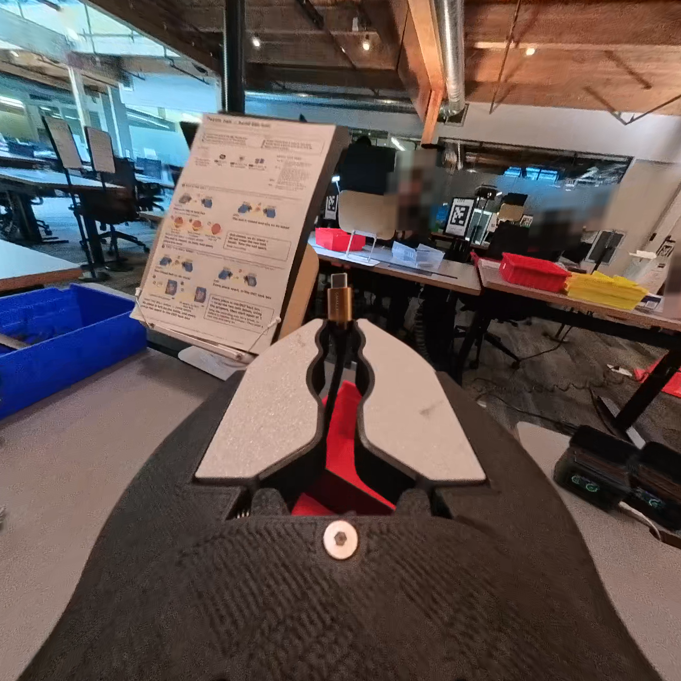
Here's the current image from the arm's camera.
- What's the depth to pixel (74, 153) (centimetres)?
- Close to 230.4 centimetres.
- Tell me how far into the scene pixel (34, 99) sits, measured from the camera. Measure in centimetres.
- Approximately 470.4 centimetres.
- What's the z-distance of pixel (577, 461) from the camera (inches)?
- Somewhere near 16.8 inches.
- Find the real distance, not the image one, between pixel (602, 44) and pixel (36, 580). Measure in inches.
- My estimate is 238.6 inches.
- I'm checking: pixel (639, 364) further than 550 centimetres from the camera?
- no
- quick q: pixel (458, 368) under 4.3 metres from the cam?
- yes
